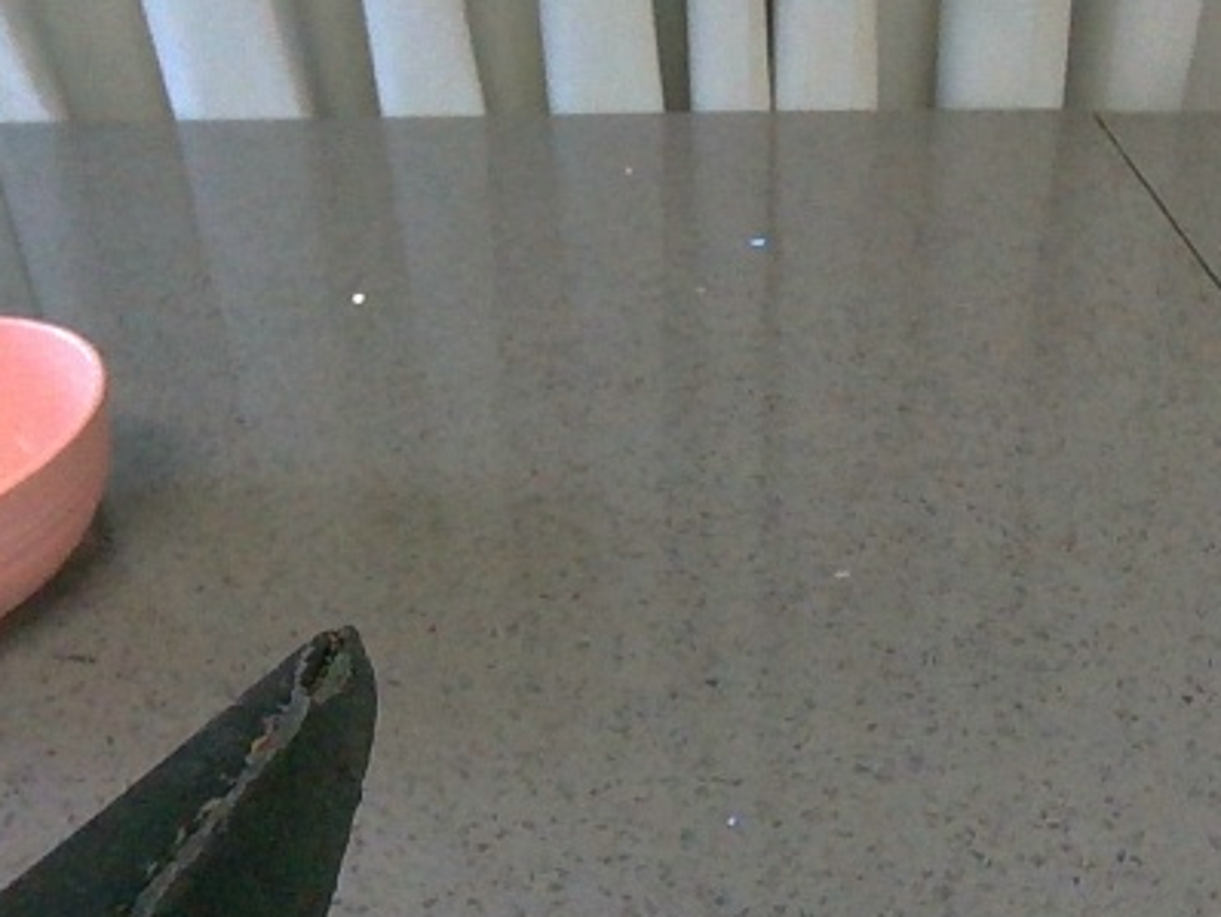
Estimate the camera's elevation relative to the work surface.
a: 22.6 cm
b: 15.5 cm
a
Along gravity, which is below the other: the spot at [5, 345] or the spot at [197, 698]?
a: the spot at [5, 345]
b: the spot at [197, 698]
b
